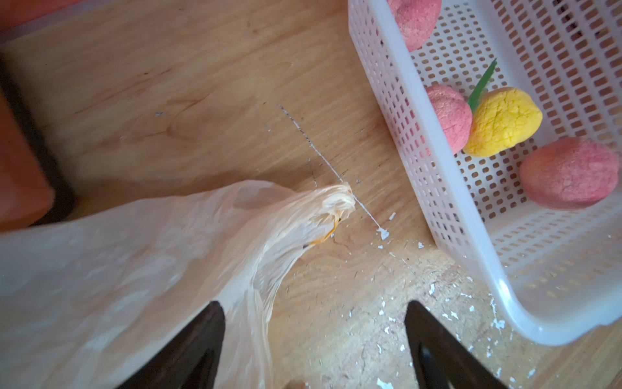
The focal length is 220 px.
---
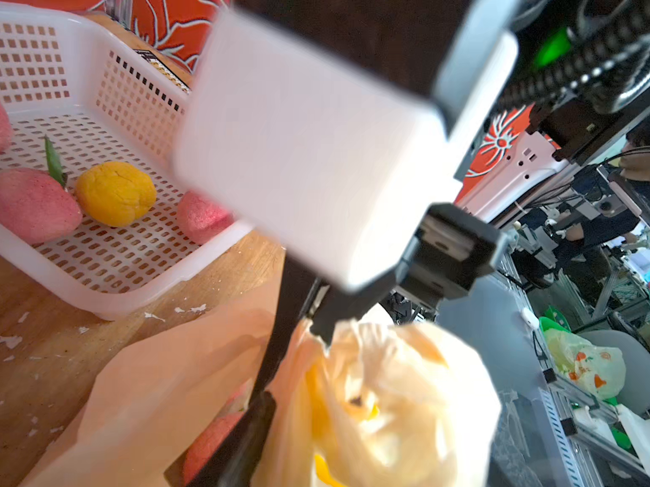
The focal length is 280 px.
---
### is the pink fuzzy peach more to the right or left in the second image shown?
left

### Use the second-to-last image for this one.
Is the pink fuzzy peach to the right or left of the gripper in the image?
right

